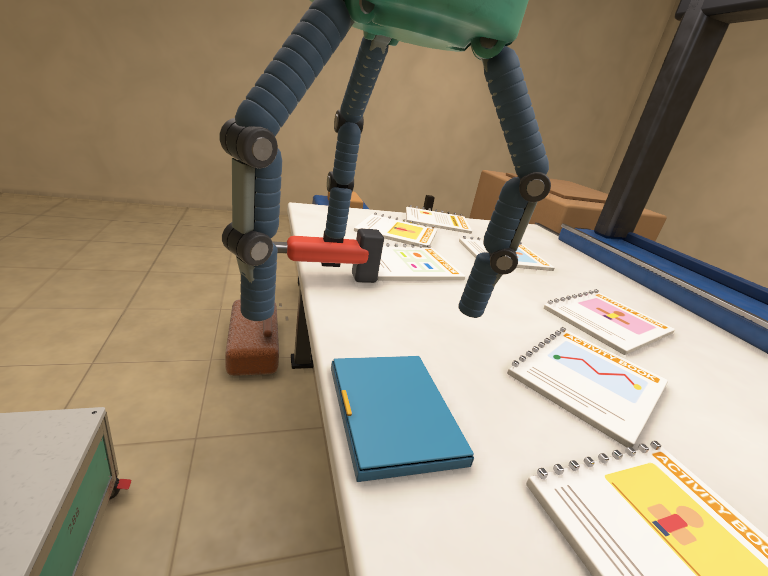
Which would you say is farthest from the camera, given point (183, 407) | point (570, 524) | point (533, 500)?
point (183, 407)

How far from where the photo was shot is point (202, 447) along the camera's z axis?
132.9cm

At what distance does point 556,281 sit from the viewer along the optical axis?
1228 millimetres

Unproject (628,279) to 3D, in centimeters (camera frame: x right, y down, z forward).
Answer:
(86.7, -3.0, 136.6)

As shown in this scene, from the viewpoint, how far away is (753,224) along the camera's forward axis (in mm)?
3209

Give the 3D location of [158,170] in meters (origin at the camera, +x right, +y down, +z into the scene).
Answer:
(-1.962, -1.022, 3.353)

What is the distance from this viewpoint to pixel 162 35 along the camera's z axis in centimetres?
294.6

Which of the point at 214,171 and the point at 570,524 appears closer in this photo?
the point at 570,524

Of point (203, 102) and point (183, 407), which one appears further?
point (203, 102)

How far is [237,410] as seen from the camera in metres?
1.500

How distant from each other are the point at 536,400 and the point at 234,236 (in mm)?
646

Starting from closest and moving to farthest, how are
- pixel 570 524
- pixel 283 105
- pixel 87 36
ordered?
pixel 283 105 → pixel 570 524 → pixel 87 36

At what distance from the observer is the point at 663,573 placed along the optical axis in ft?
1.369

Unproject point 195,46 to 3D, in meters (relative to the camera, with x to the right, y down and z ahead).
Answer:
(-1.481, -1.897, 3.029)

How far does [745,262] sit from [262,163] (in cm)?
439.3

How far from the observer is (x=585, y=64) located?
3.917 meters

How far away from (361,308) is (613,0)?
458.2 cm

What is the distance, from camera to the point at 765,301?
1167 mm

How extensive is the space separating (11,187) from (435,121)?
3686 mm

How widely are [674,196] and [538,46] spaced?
1.994 metres

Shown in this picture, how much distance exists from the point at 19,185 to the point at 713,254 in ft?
19.637

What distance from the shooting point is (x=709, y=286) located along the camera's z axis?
4.081 feet

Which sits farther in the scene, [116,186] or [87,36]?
[116,186]
